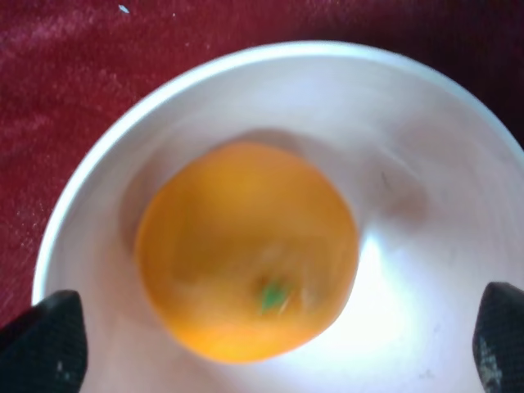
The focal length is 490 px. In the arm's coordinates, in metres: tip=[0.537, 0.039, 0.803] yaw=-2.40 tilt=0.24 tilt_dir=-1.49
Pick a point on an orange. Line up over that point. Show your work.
Orange: at (246, 250)
Where the gripper would land: (260, 271)
Offset right in the image ≈ -0.003 m
Offset up in the image ≈ 0.007 m
Image right, in the arm's axes = (cos(yaw), sin(yaw)) = (cos(-2.40), sin(-2.40)) = (-0.737, -0.675)
Image up, in the arm's axes = (-sin(yaw), cos(yaw)) = (0.675, -0.737)
Move = offset right × image right + offset up × image up = -0.003 × (-0.737, -0.675) + 0.007 × (0.675, -0.737) = (0.007, -0.003) m
New position = tip + move = (0.537, 0.039) + (0.007, -0.003) = (0.544, 0.036) m
Length of the move = √(0.007² + (-0.003)²) = 0.008 m
Lined up already (within 0.02 m)? 0.008 < 0.02, so yes
